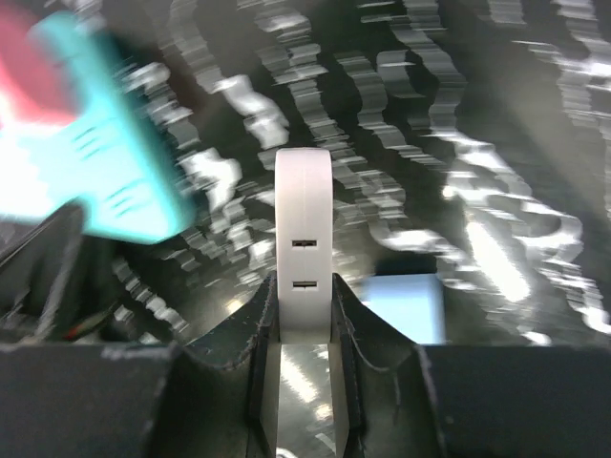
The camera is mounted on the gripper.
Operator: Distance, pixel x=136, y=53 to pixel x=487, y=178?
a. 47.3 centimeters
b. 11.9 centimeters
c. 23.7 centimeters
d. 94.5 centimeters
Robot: c
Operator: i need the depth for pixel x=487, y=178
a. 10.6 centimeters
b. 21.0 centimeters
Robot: b
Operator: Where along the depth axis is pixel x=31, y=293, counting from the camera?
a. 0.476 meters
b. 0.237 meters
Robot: b
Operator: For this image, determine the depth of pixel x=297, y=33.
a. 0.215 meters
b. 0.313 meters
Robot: a
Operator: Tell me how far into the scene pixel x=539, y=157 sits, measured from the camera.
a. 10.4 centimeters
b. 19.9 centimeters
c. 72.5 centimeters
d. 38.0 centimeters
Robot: b
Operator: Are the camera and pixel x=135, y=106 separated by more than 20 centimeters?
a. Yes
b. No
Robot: a
